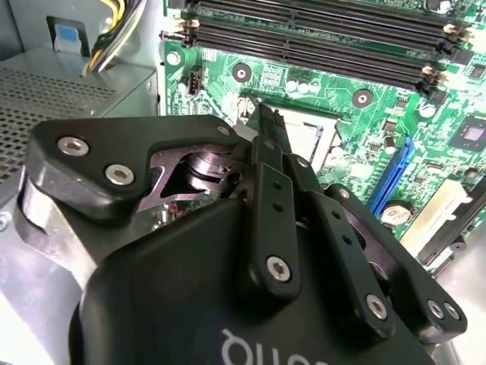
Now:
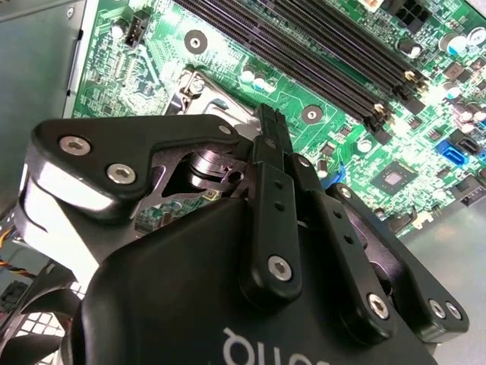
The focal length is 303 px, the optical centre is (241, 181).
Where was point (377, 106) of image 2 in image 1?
[425, 70]
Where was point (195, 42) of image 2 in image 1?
[241, 73]
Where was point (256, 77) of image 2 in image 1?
[299, 83]
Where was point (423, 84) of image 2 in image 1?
[465, 33]
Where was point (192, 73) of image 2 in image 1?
[245, 98]
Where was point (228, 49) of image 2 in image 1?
[269, 68]
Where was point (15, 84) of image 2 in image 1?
hidden
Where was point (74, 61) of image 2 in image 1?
hidden
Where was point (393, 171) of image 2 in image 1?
[471, 126]
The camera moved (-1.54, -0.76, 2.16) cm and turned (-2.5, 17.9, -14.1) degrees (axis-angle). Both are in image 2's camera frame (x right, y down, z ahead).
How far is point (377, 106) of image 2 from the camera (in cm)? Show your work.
Same point in image 1: (425, 70)
Lens distortion: small
Without the rotation = (425, 70) rotated by (2.5, -17.9, 14.1) degrees = (335, 103)
Shift in x = 335 - 377 = -42 px
Pixels from centre = 335 - 241 = 94 px
Depth = (focal length * move right - pixels from centre * move ahead) / shift = (303 * (-1.54) - 94 * 2.16) / (-42) = (-466.62 - 203.04) / (-42) = -669.66 / (-42) = 15.9 cm
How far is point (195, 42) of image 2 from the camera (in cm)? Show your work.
Same point in image 1: (241, 73)
Lens distortion: small
Without the rotation = (241, 73) rotated by (2.5, -17.9, 14.1) degrees = (174, 45)
Shift in x = 174 - 195 = -21 px
Pixels from centre = 174 - 241 = -67 px
Depth = (focal length * move right - pixels from centre * move ahead) / shift = (303 * (-1.54) - (-67) * 2.16) / (-21) = (-466.62 - (-144.72)) / (-21) = -321.9 / (-21) = 15.3 cm
